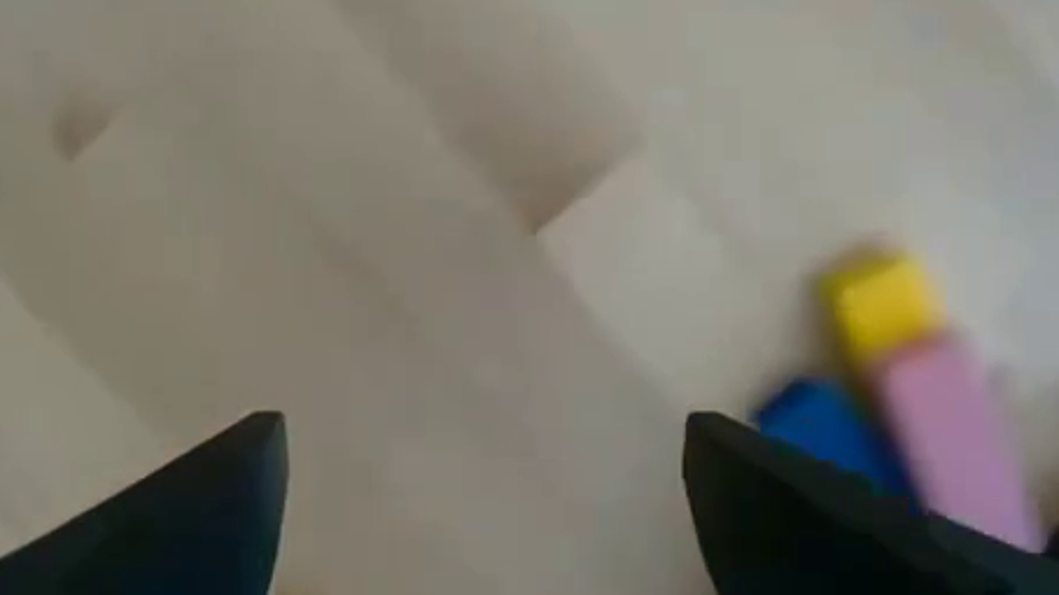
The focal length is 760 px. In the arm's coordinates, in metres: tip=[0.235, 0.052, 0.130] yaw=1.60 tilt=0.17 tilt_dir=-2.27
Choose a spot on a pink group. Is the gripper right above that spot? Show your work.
Pink group: pixel (950, 437)
Going straight down, the gripper lands at: (509, 268)
Error right in the image ≈ 0.125 m
Error up in the image ≈ -0.042 m
Image right, in the arm's axes = (cos(yaw), sin(yaw)) = (cos(1.60), sin(1.60)) = (-0.029, 1.000)
Image up, in the arm's axes = (-sin(yaw), cos(yaw)) = (-1.000, -0.029)
Move = error right × image right + error up × image up = 0.125 × (-0.029, 1.000) + (-0.042) × (-1.000, -0.029) = (0.038, 0.126) m
Target = tip + move = (0.235, 0.052) + (0.038, 0.126) = (0.273, 0.178) m
Distance to move = √(0.038² + 0.126²) = 0.132 m
Lined up (within 0.02 m)? 0.132 ≥ 0.02, so no
